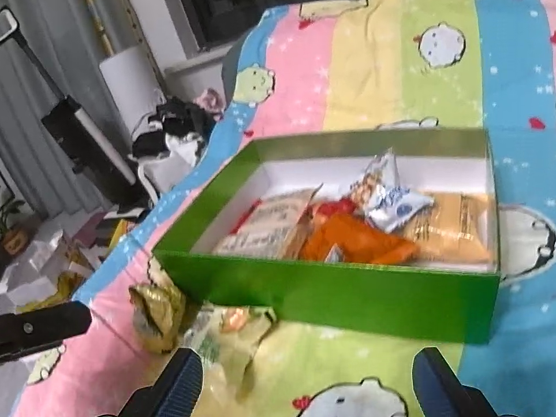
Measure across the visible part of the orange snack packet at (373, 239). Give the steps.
Physical span: about 8.3 cm
Edge pixels: (310, 236), (412, 241)
Apparent span = sqrt((412 - 310)^2 + (241 - 236)^2) = 102 px
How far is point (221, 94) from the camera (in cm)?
68.9
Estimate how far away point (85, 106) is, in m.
1.24
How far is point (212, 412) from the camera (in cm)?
24.4
